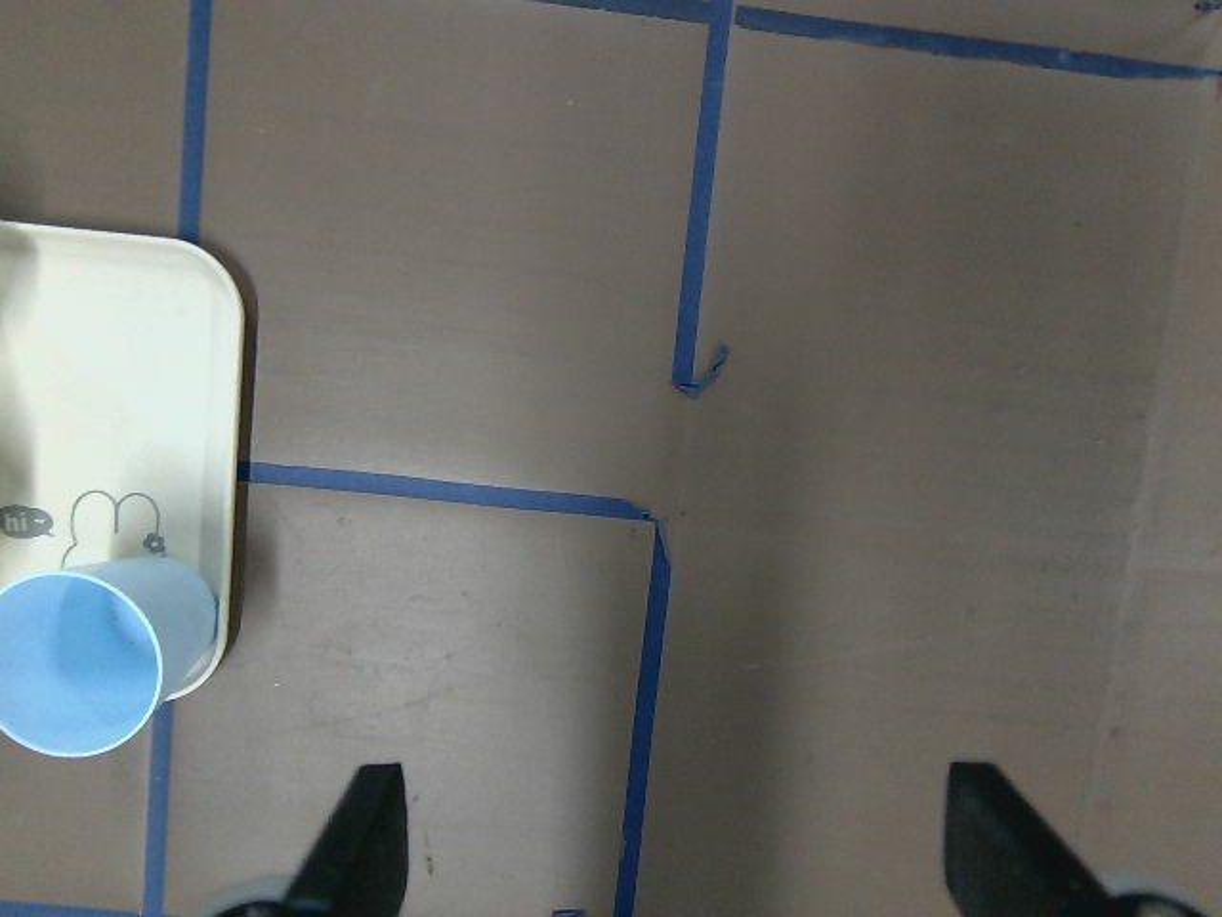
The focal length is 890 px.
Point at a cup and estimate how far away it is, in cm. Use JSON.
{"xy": [104, 639], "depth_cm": 42.4}
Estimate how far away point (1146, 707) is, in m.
0.459
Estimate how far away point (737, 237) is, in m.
0.427
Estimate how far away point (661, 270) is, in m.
0.427
